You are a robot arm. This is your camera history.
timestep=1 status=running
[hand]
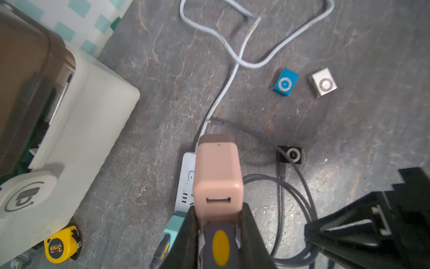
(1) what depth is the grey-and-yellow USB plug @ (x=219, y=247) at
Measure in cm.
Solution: 6.4 cm.
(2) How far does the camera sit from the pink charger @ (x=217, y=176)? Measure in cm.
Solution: Roughly 7.5 cm from the viewpoint.
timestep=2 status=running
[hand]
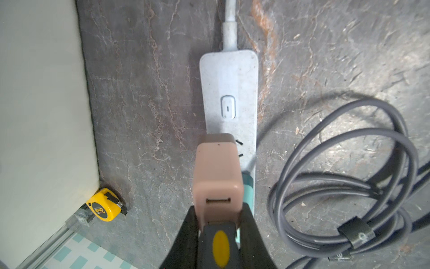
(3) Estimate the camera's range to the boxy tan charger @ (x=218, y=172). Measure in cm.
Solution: About 7.7 cm from the camera.
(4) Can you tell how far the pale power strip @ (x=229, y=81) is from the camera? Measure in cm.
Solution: It's 11.3 cm away.
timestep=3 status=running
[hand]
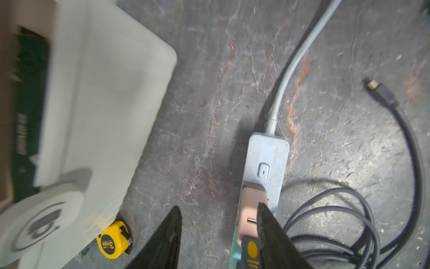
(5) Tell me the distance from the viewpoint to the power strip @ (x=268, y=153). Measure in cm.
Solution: It's about 17.0 cm away.
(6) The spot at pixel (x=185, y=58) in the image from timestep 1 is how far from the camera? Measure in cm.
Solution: It's 30.1 cm away.
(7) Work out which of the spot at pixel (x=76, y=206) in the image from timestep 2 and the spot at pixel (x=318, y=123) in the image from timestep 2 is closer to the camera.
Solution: The spot at pixel (x=318, y=123) in the image from timestep 2, it seems.
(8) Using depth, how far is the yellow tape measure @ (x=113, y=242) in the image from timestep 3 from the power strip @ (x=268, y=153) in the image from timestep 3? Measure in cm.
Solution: It's about 30.2 cm.
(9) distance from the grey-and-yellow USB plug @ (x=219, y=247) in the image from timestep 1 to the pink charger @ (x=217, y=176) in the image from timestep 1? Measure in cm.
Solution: Best guess: 2.7 cm.
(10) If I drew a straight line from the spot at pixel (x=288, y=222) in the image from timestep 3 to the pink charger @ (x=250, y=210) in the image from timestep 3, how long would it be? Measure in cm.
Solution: Around 9.1 cm.
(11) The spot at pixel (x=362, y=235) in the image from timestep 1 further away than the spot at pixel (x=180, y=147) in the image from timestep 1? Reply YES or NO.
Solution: NO.
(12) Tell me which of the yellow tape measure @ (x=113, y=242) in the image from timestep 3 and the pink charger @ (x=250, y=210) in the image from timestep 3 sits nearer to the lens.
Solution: The pink charger is nearer.
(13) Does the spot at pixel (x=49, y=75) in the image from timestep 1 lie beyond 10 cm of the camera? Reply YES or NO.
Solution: YES.
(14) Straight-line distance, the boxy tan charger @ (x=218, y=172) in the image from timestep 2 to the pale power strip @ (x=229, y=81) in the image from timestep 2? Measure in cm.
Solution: About 6.6 cm apart.
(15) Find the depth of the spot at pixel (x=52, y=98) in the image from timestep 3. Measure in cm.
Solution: I'd say 9.1 cm.
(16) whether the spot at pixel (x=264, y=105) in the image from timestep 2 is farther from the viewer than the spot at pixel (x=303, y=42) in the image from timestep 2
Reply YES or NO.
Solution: YES.
